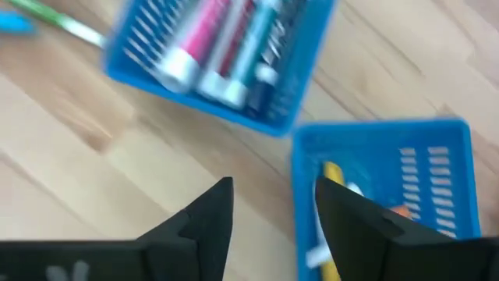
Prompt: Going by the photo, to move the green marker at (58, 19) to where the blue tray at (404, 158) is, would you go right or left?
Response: right

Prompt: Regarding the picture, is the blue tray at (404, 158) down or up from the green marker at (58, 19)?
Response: down

